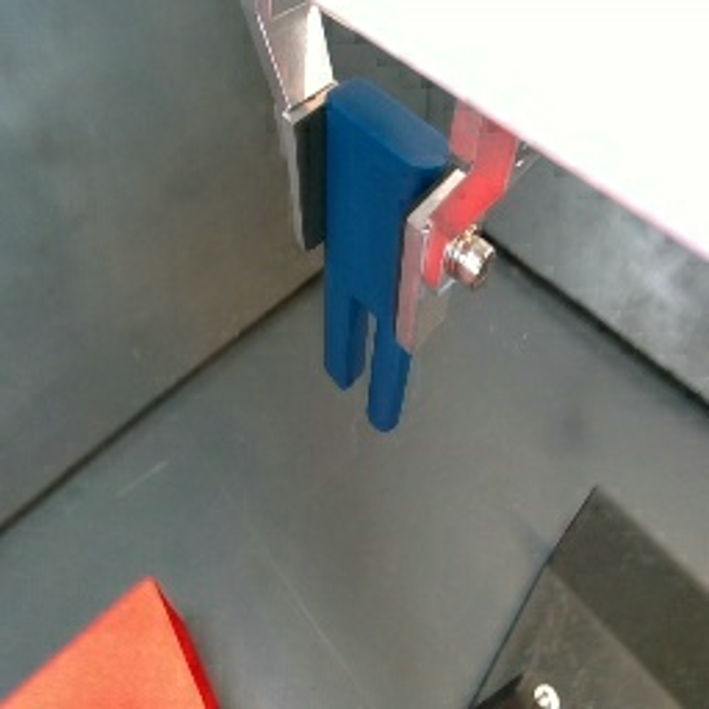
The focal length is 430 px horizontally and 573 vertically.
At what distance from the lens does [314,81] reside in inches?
4.87

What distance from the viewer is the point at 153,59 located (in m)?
0.26

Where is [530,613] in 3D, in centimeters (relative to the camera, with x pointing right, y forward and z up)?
(9.2, 21.4, -9.7)

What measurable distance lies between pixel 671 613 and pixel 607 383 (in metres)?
0.13

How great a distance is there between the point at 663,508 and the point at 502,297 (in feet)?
0.47

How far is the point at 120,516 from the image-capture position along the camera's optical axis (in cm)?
23.5

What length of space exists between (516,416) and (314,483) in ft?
0.44

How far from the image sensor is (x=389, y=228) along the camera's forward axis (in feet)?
0.41

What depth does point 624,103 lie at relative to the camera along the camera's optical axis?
58 mm

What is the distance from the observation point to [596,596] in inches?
8.40

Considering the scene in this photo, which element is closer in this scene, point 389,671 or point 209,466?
point 389,671

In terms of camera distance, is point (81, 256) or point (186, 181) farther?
point (186, 181)

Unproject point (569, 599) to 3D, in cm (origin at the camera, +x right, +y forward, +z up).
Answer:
(11.3, 21.7, -9.4)

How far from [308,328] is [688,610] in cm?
23.6

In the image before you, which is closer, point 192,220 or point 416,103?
point 192,220

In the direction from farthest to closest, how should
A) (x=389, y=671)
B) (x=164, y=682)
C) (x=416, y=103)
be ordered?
(x=416, y=103) → (x=389, y=671) → (x=164, y=682)

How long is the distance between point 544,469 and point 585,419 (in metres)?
0.04

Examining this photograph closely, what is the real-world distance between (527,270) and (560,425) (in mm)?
107

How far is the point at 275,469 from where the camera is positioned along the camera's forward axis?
0.25 meters

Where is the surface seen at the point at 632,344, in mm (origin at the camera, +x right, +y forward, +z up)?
(200, 299, 5)

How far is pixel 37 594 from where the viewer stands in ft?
0.70

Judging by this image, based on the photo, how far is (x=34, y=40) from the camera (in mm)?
226

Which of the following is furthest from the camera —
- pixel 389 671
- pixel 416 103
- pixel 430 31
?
pixel 416 103
